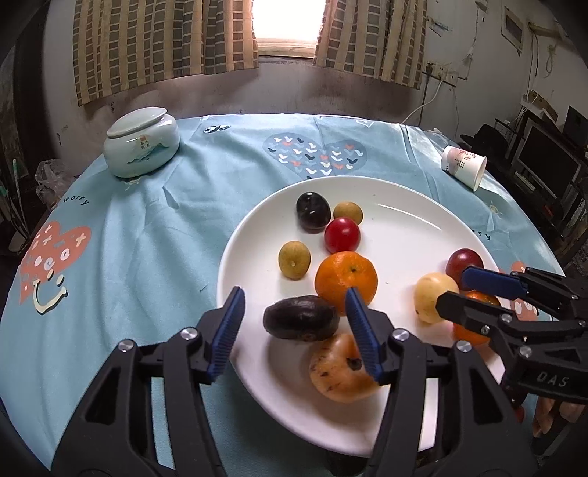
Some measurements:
<question>Distance from camera: which is greater, the red cherry tomato at (342, 235) or the lidded ceramic jar at (142, 143)?</question>
<answer>the lidded ceramic jar</answer>
<question>So how long's the dark oblong fruit at (301, 317), in centimeters? Round it. Write numbers in words.</question>
<answer>four centimetres</answer>
<question>How far off is the dark plum at (312, 212) from whoever took this picture, in centimeters? Round it. Write numbers in words.</question>
<answer>twenty centimetres</answer>
